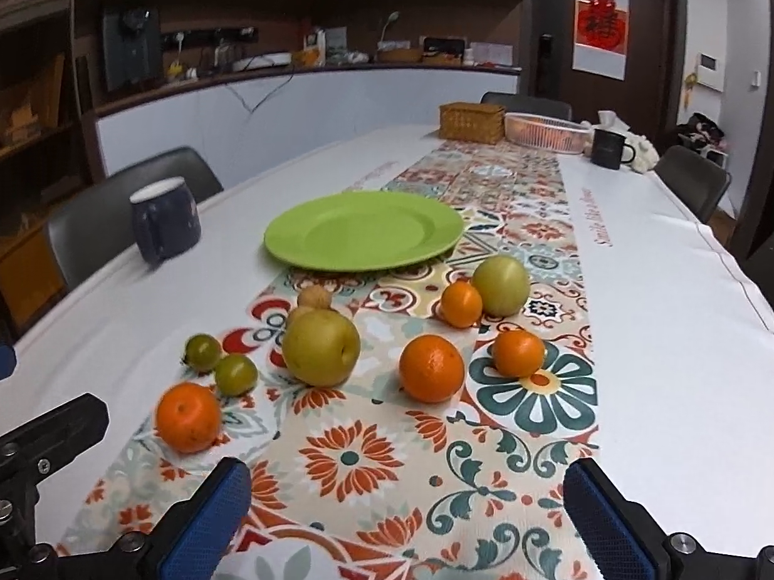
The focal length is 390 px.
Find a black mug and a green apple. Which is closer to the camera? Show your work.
Black mug: pixel (608, 145), depth: about 78.2 cm
Green apple: pixel (323, 340), depth: about 22.4 cm
Depths: 22.4 < 78.2
Closer to the camera: green apple
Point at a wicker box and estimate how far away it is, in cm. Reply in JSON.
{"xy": [462, 119], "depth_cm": 89.0}
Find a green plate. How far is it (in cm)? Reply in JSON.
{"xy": [347, 230], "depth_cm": 43.5}
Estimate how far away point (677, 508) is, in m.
0.17
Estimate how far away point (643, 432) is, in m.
0.22
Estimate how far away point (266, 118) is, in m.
1.26
